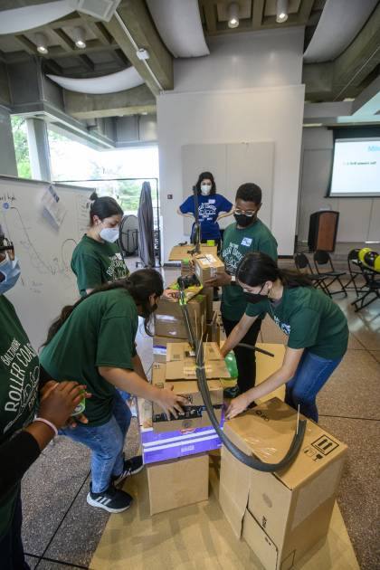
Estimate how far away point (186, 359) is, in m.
1.276
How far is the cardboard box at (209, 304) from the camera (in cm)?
203.4
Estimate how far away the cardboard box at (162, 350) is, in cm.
176.0
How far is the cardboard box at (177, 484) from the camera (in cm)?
129.9
